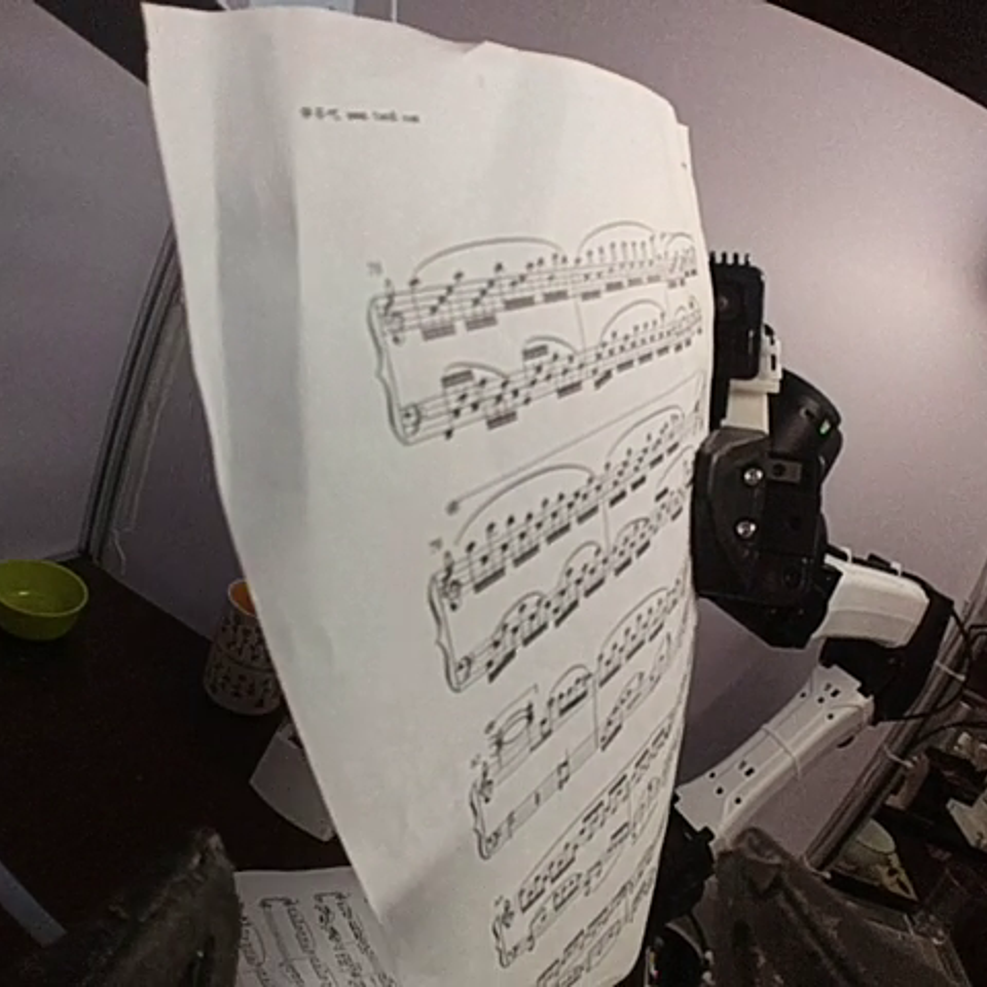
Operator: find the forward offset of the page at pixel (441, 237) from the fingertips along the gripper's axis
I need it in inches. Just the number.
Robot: 2.0
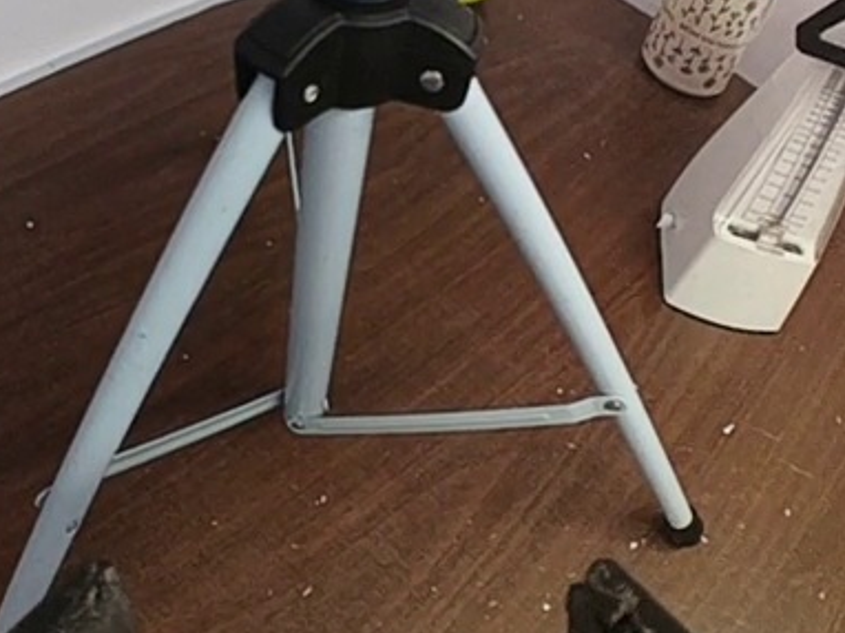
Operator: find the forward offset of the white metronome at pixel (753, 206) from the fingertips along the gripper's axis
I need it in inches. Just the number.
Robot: 12.4
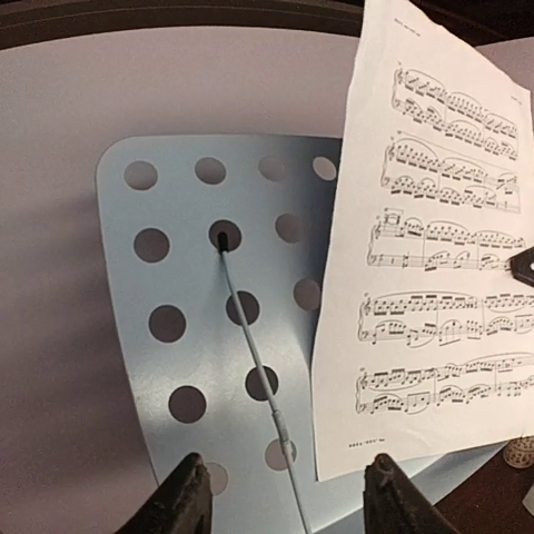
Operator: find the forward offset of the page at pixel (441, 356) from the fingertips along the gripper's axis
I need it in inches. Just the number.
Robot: 5.0
